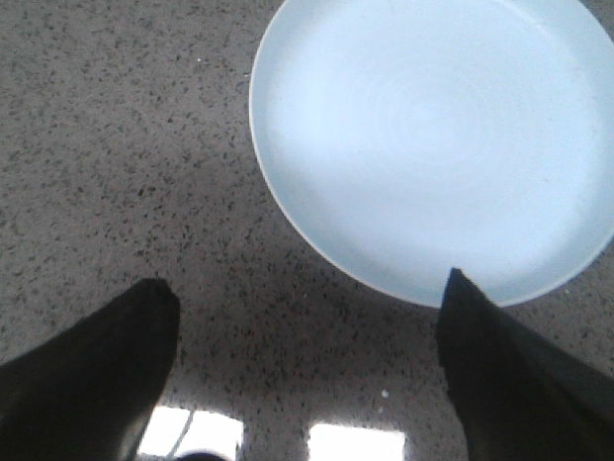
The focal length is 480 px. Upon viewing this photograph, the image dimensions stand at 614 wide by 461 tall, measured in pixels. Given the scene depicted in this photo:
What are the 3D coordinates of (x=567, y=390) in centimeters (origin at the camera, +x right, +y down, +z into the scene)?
(3.8, 2.3, 7.2)

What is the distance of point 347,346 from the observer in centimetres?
22.1

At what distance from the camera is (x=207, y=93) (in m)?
0.244

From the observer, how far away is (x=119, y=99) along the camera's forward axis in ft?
0.787

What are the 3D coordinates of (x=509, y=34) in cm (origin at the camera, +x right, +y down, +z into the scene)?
(10.9, -10.6, 25.8)

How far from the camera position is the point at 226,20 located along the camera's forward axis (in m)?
0.254

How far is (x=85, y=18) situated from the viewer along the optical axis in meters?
0.249

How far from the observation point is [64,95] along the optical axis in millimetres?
239

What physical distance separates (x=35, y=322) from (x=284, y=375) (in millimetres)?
111

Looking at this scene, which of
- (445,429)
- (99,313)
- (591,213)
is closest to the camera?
(99,313)

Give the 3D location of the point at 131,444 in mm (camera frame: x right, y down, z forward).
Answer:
(-32, 39, 92)

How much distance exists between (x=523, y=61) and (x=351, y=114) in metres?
0.098

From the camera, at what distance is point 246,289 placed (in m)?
0.224

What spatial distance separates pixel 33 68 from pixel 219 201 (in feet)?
0.382

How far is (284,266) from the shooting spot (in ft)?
0.746

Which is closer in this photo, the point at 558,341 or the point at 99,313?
the point at 99,313

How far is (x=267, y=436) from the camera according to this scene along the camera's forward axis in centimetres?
21.1

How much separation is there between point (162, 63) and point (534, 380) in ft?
0.748

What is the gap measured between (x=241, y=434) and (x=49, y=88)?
0.187 m

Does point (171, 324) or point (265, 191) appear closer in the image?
point (171, 324)

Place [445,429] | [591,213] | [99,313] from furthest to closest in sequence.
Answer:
[591,213] → [445,429] → [99,313]

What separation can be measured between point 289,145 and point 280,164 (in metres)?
0.013

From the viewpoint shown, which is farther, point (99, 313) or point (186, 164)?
point (186, 164)
